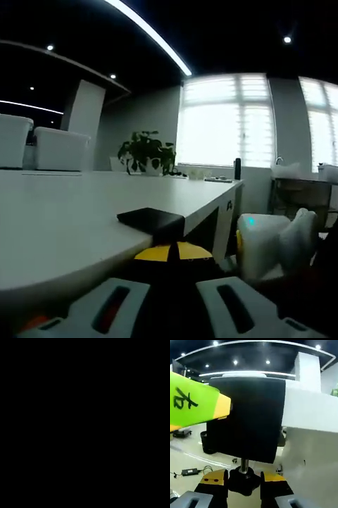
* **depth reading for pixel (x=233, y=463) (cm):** 114
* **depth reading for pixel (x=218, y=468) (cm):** 99
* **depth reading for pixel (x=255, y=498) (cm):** 65
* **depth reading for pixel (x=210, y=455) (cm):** 121
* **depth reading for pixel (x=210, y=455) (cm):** 122
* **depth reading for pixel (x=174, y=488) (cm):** 52
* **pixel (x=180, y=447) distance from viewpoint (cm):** 123
